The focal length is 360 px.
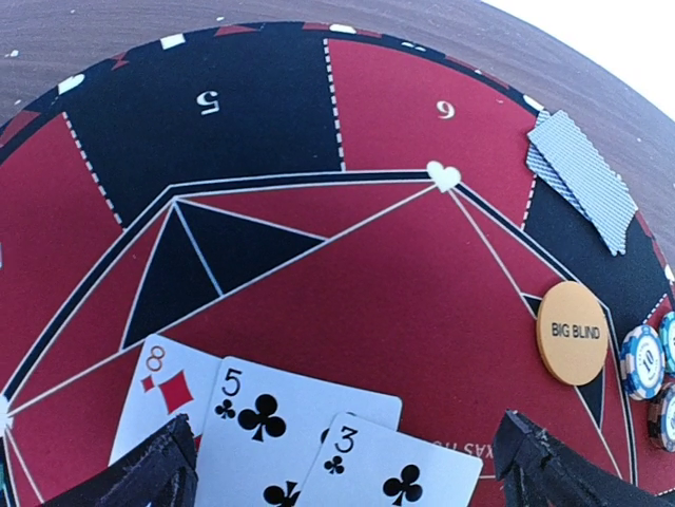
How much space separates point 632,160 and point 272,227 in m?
0.278

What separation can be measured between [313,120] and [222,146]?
4.1 cm

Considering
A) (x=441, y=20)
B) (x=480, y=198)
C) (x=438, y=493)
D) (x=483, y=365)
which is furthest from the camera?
(x=441, y=20)

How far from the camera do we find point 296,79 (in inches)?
6.14

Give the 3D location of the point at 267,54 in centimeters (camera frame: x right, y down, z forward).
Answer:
(-3.8, -9.8, 15.9)

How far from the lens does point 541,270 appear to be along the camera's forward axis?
0.147 m

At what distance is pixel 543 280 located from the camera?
5.74 inches

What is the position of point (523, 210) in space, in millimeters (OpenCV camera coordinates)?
(88, -19, 158)

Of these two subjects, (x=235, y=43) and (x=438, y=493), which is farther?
(x=235, y=43)

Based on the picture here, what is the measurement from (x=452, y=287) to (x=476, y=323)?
0.017 metres

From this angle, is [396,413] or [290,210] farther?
[290,210]

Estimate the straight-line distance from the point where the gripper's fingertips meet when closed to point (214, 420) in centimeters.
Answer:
4.2

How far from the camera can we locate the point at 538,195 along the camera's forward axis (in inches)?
6.47

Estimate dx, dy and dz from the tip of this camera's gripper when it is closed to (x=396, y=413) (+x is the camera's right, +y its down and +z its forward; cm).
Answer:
(1.6, 0.0, 1.9)

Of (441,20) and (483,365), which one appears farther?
(441,20)

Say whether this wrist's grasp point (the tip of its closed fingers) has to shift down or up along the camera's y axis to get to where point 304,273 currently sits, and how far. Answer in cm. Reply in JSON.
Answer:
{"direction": "up", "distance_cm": 4.7}

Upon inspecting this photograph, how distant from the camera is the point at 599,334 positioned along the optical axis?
0.139 metres

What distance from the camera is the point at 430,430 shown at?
113 mm

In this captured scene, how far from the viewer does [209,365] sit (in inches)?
4.09

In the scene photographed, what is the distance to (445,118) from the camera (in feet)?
0.549

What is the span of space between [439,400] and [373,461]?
32 millimetres

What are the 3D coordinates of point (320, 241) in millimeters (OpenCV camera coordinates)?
(-8, -3, 129)

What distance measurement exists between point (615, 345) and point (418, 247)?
0.403 ft

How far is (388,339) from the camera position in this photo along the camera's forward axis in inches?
4.79

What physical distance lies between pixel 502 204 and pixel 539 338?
6.4 cm

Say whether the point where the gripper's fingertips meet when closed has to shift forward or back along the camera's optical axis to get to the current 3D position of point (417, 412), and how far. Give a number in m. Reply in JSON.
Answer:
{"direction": "forward", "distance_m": 0.022}

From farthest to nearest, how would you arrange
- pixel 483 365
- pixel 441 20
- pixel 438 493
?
pixel 441 20 → pixel 483 365 → pixel 438 493
